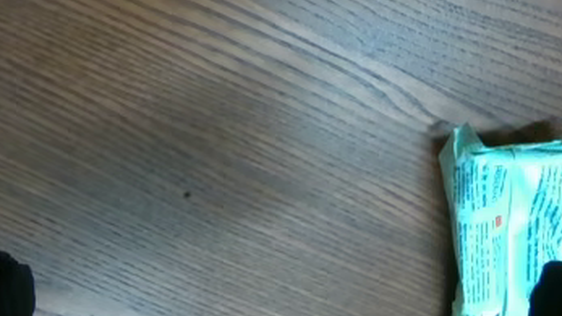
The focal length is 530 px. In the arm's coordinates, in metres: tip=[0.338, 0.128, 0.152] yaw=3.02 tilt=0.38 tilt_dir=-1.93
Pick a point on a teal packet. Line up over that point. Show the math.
Teal packet: at (525, 187)
Going straight down, the gripper lands at: (244, 140)
Gap right in the picture ≈ 0.127 m
Gap up in the picture ≈ -0.019 m
Picture right, in the arm's axes = (cos(yaw), sin(yaw)) = (cos(3.02), sin(3.02)) = (-0.993, 0.121)
Picture up, in the arm's axes = (-sin(yaw), cos(yaw)) = (-0.121, -0.993)
Move = gap right × picture right + gap up × picture up = 0.127 × (-0.993, 0.121) + (-0.019) × (-0.121, -0.993) = (-0.124, 0.034) m
Target = tip + move = (0.338, 0.128) + (-0.124, 0.034) = (0.214, 0.162) m
Length of the move = √((-0.124)² + 0.034²) = 0.129 m
Already lined up (within 0.02 m)? 0.129 ≥ 0.02, so no
